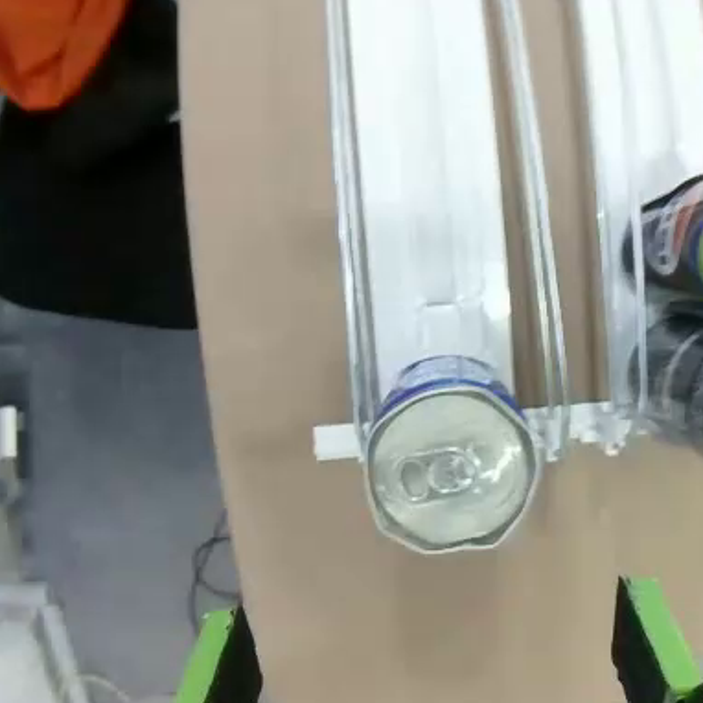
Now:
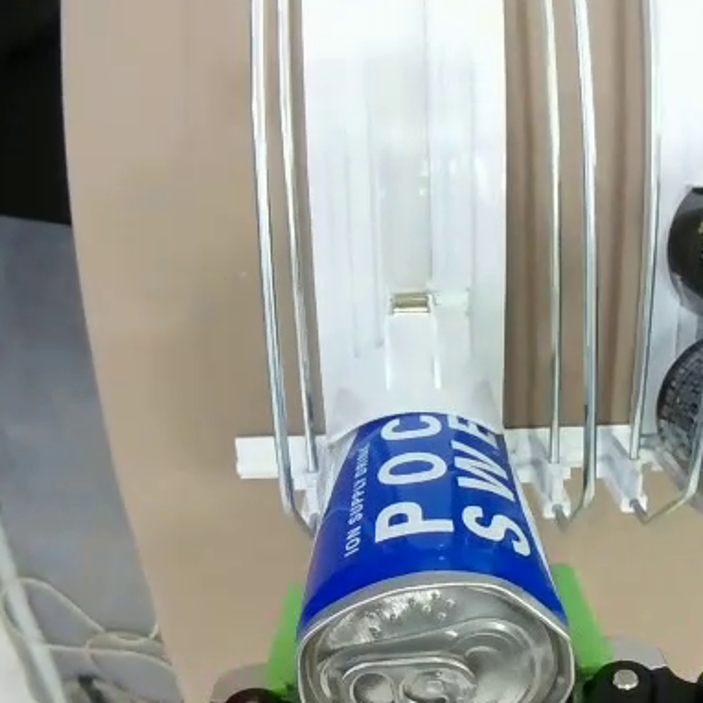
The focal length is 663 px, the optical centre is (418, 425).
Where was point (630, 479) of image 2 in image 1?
[615, 437]
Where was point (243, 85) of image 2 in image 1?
[316, 169]
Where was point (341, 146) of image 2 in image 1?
[386, 207]
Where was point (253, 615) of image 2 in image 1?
[324, 583]
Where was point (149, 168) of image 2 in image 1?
[251, 228]
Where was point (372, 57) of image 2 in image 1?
[404, 146]
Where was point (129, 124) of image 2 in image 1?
[236, 197]
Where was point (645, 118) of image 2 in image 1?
[595, 172]
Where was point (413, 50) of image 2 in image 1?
[430, 139]
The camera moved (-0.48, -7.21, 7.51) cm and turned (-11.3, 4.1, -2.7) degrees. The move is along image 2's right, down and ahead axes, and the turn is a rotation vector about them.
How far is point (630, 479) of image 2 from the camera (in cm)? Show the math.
Same point in image 1: (615, 437)
Lens distortion: too large to triangulate
Depth by eye ≈ 23.8 cm
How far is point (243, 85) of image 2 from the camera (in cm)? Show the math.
Same point in image 1: (316, 169)
Lens distortion: too large to triangulate
Depth by eye ≈ 19.9 cm
